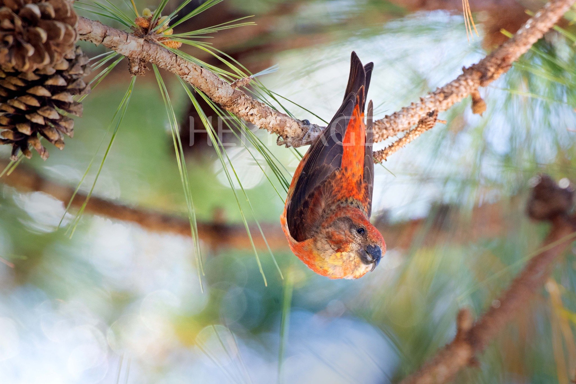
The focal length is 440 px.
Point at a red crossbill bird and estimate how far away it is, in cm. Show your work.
Pixel: (337, 192)
Endpoints: (327, 276), (353, 52)
Apparent span = sqrt((353 - 327)^2 + (276 - 52)^2) = 226 px
Physical span: about 14.9 cm
Depth = focal length * physical span / apparent span = 440 * 14.9 / 226 = 29.0 cm
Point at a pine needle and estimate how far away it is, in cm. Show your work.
Pixel: (181, 171)
Endpoints: (155, 66), (202, 291)
Apparent span = sqrt((202 - 155)^2 + (291 - 66)^2) = 230 px
Physical span: about 12.3 cm
Depth = focal length * physical span / apparent span = 440 * 12.3 / 230 = 23.5 cm
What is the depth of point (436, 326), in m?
0.351
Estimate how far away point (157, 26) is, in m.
0.188
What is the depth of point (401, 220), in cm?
34.3
